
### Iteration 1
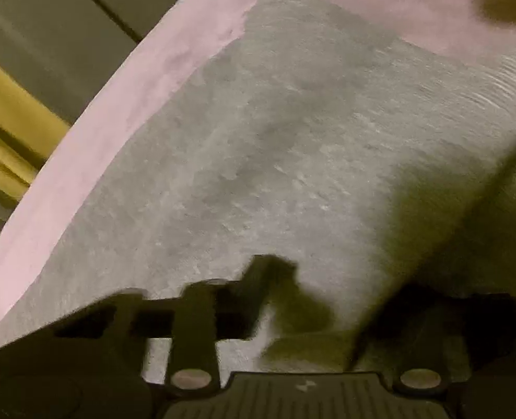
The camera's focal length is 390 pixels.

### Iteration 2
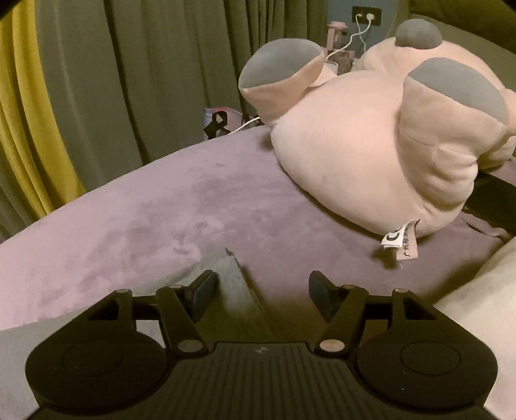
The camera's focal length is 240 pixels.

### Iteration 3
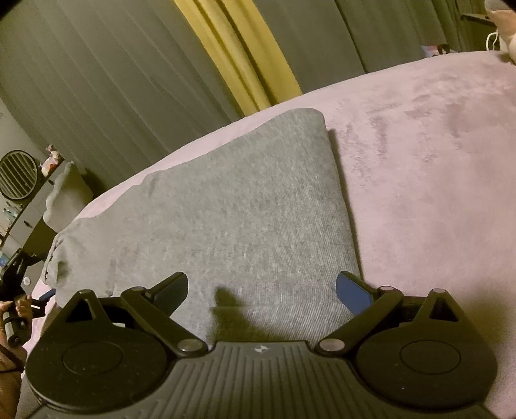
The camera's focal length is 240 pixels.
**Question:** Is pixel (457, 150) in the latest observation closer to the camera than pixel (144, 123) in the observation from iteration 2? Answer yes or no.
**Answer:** Yes.


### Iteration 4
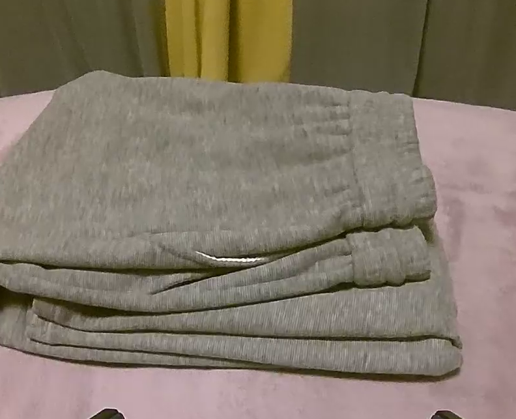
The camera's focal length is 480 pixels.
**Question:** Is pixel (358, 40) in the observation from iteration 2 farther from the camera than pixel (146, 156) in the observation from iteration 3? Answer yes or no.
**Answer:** No.

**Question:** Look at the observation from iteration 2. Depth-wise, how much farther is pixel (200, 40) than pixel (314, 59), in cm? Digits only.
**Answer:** 56.9

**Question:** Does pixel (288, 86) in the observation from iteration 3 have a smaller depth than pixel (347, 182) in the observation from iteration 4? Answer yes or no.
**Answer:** No.

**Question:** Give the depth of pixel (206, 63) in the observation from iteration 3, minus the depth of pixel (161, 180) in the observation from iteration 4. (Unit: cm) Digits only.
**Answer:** 56.6

